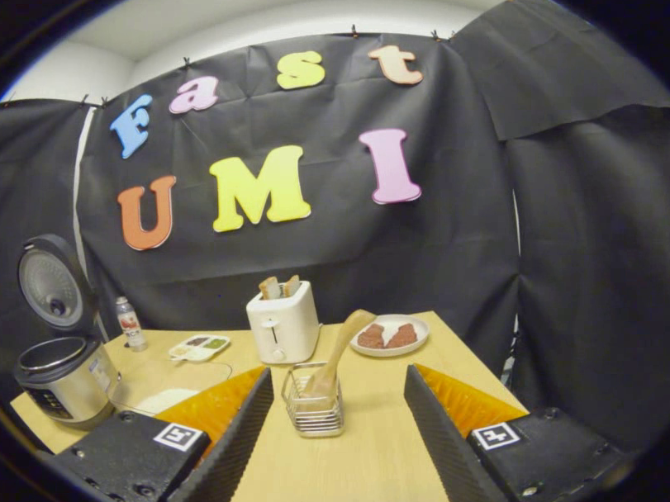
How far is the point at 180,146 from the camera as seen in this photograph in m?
0.883

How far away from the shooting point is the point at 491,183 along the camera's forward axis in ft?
2.674

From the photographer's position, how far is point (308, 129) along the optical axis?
35.36 inches

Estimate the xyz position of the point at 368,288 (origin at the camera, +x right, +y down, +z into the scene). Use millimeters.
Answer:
(114, 142, 876)

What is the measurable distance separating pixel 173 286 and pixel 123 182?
2.002 ft

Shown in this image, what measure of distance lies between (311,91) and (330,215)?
60.3 centimetres

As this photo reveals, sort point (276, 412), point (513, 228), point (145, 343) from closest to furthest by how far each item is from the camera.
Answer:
point (276, 412)
point (145, 343)
point (513, 228)

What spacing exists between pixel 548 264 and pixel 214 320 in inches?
47.83

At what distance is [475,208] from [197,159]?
1.060 metres

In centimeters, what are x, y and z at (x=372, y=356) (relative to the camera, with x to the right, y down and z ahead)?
(8.3, 26.4, 54.4)

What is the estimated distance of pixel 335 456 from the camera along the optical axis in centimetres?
24.9

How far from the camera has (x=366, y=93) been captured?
861 millimetres

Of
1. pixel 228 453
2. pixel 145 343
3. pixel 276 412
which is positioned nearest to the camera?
pixel 228 453

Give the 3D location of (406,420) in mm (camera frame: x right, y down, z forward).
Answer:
(106, 283, 308)

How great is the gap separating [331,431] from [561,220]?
0.885 meters

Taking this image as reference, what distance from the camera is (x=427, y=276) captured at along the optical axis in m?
0.865

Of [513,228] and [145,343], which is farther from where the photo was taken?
[513,228]

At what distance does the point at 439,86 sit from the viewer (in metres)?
0.816

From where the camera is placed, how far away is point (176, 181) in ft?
2.924

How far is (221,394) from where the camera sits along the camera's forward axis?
10.6 centimetres

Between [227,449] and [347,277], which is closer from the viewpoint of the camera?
[227,449]

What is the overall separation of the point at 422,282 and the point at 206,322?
81.2 cm

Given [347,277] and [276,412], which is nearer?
[276,412]
